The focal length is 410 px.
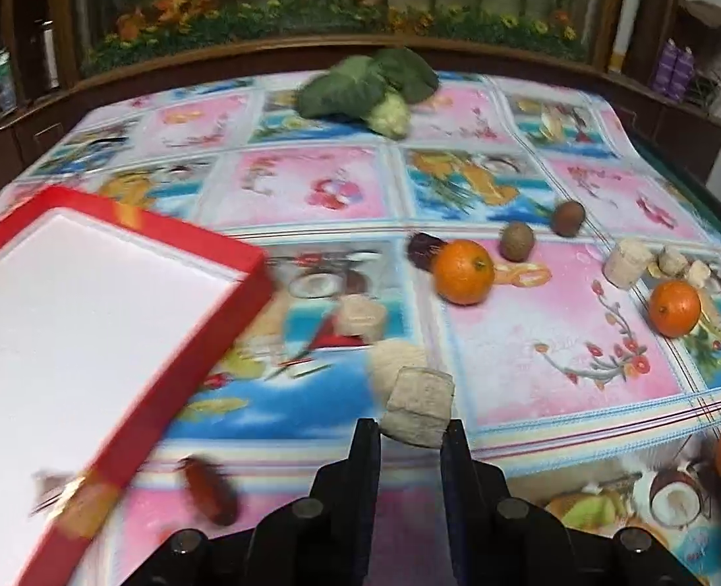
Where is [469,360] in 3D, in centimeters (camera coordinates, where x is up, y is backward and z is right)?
(-3.1, -17.8, 4.9)

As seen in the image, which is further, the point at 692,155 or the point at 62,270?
the point at 692,155

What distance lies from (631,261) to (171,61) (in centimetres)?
126.4

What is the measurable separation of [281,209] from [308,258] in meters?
0.06

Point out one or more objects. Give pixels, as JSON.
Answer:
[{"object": "red tray", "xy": [118, 408]}]

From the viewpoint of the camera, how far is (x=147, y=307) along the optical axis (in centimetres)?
19.8

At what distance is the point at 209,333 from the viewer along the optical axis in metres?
0.16

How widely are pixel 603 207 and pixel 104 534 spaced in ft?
1.28

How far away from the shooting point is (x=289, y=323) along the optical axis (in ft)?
0.64

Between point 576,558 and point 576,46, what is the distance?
1.47 metres

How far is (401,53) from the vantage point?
0.34m

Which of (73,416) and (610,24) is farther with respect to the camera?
(610,24)

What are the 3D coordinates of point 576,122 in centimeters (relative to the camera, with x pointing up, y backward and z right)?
(22.2, -42.7, 26.3)

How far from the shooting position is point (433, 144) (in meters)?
0.36

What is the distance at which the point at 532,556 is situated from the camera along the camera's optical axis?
0.06m

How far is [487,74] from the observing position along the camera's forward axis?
107.2cm

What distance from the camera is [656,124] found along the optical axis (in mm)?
1010

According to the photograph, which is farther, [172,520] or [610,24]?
[610,24]
